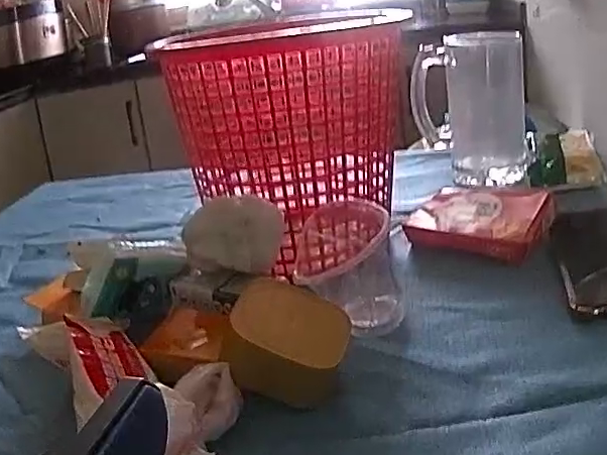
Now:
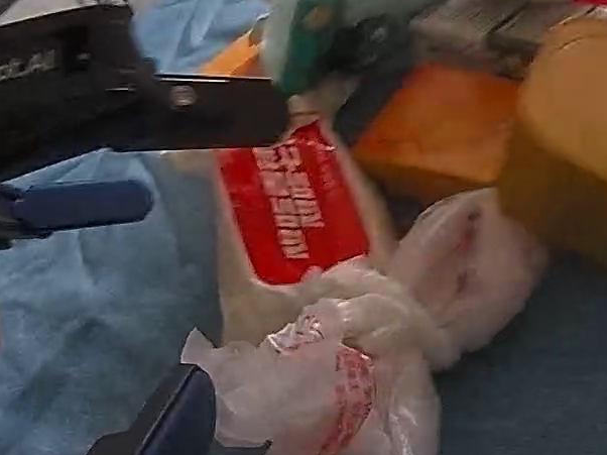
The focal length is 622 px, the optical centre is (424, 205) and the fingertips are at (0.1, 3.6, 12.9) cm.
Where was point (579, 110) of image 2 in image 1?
[261, 325]
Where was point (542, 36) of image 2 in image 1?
[243, 291]
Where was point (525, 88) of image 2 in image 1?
[232, 316]
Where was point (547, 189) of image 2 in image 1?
[246, 361]
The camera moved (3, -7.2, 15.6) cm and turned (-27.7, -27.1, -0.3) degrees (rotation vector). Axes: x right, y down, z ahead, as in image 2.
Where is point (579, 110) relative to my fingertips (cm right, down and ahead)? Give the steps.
Same point in image 1: (261, 325)
Lens distortion: too large to triangulate
Depth by eye ≈ 14.8 cm
Right of the camera = (x − centre x) × depth ÷ focal length = (579 − 424) × 14.8 ÷ 622 = 3.7 cm
Down from the camera = (y − centre y) × depth ÷ focal length = (110 − 205) × 14.8 ÷ 622 = -2.3 cm
From the fingertips = (right, down, depth) − fingertips = (3.7, -2.3, 14.8) − (0.1, 3.6, 12.9) = (3.6, -5.9, 1.9) cm
Is that point where the fingertips would close? no
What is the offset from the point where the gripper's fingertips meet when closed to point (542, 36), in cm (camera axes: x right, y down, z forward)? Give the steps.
Same point in image 1: (243, 291)
Lens distortion: too large to triangulate
Depth by eye ≈ 20.4 cm
Right of the camera ≈ 4.1 cm
Down from the camera ≈ -5.7 cm
From the fingertips = (right, down, depth) − fingertips = (4.1, -5.7, 20.4) − (0.1, 3.6, 12.9) = (4.0, -9.3, 7.5) cm
Is that point where the fingertips would close? no
